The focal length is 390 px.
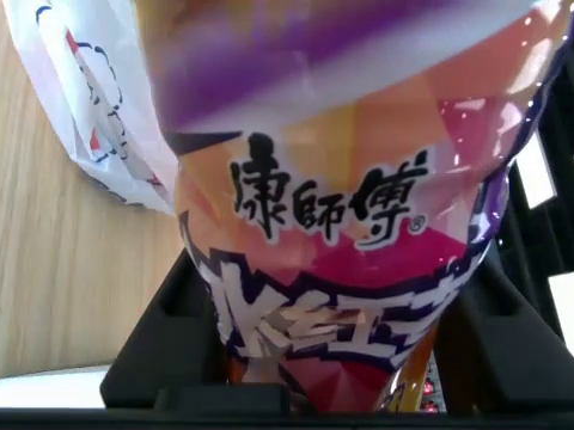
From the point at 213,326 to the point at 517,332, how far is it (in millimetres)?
59

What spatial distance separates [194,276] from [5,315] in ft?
0.375

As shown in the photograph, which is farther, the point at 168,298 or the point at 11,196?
the point at 11,196

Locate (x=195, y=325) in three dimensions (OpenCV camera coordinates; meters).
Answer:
(-0.018, 0.022, 0.079)

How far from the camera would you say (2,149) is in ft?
0.554

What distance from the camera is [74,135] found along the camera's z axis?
0.659 feet

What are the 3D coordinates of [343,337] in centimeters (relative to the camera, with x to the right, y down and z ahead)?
(1.0, 2.2, 7.1)

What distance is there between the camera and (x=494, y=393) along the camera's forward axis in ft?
0.214

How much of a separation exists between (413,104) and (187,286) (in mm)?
64

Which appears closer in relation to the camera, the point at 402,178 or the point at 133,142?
the point at 402,178

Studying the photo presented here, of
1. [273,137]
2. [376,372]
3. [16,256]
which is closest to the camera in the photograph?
[273,137]

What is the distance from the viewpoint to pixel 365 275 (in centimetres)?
6.2

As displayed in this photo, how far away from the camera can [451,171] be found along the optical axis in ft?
0.178

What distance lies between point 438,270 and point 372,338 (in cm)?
1.8

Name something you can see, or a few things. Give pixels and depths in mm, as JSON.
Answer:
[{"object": "white shopping bag", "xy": [84, 108], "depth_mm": 196}, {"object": "bottle", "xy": [359, 179], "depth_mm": 54}, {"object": "wooden desk", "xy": [0, 275], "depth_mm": 160}]

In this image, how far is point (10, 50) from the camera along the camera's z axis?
0.179 m

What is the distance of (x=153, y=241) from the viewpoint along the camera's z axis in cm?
29.3

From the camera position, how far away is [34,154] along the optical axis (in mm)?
186
